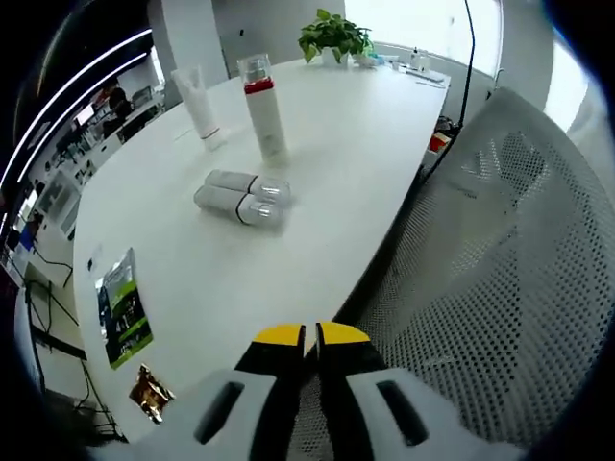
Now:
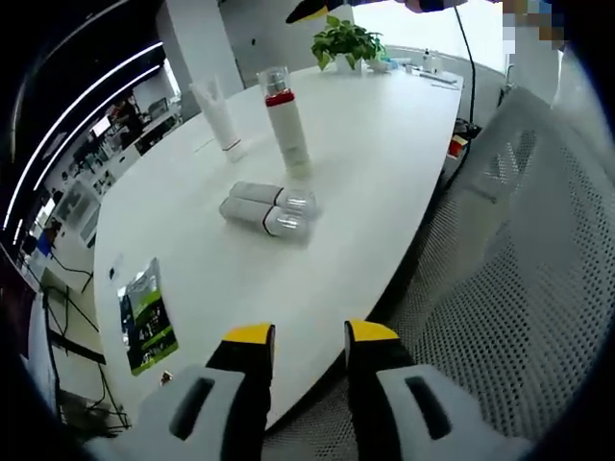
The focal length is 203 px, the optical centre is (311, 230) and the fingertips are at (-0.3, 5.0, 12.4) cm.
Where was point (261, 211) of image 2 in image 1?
[235, 199]
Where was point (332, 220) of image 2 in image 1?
[307, 209]
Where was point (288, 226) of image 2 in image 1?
[261, 214]
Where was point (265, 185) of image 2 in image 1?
[240, 173]
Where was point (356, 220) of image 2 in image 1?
[331, 210]
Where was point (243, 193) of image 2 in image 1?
[218, 181]
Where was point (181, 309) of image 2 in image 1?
[155, 300]
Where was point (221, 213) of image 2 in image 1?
[195, 202]
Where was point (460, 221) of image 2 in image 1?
[438, 215]
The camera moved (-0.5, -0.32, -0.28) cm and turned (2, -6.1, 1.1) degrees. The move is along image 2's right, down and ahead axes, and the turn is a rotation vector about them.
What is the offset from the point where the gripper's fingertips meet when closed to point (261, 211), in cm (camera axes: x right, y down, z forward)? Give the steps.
Match in image 1: (235, 199)
Lens distortion: small
With the camera's turn undone = (235, 199) rotated by (-2, 6.1, -1.1) degrees = (259, 208)
Parallax in y = 208 - 211 = -3 px, too small to triangulate
Depth: about 22.8 cm
Right of the camera = (x - centre x) * depth / focal length = (261 - 311) * 22.8 / 203 = -5.6 cm
Down from the camera = (y - centre y) * depth / focal length = (211 - 230) * 22.8 / 203 = -2.1 cm
Offset = (right, down, depth) - fingertips = (-5.6, -2.1, 22.8) - (-0.3, 5.0, 12.4) = (-5.3, -7.1, 10.4) cm
Would closing now pinch that exact spot? no
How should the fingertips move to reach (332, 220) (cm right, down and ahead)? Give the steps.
Match in image 1: (307, 209)
Lens distortion: small
With the camera's turn undone = (307, 209) rotated by (-2, 6.1, -1.1) degrees = (328, 216)
Parallax in x = 328 - 332 = -4 px, too small to triangulate
Depth: about 23.6 cm
Right of the camera: about 2.6 cm
Down from the camera: about -1.2 cm
Offset = (right, down, depth) - fingertips = (2.6, -1.2, 23.6) - (-0.3, 5.0, 12.4) = (2.9, -6.2, 11.2) cm
Would closing now pinch that exact spot? no
